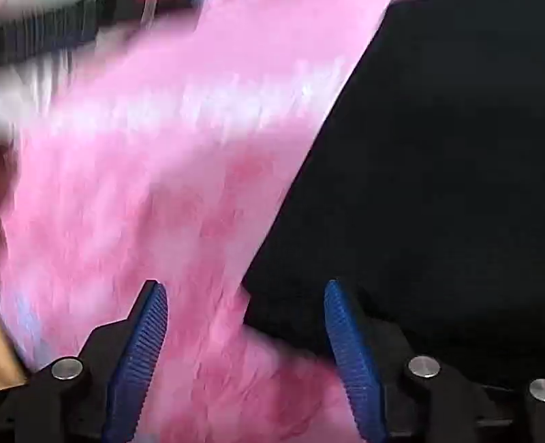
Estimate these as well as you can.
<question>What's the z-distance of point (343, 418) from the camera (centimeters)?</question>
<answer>14.2 cm</answer>
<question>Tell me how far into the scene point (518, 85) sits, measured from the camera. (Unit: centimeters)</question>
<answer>18.3 cm</answer>
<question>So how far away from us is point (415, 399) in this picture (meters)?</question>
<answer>0.073 m</answer>
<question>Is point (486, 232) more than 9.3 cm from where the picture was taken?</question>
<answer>yes</answer>
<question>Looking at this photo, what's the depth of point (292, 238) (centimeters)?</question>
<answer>20.5 cm</answer>
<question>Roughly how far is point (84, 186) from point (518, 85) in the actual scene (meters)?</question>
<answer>0.366 m</answer>
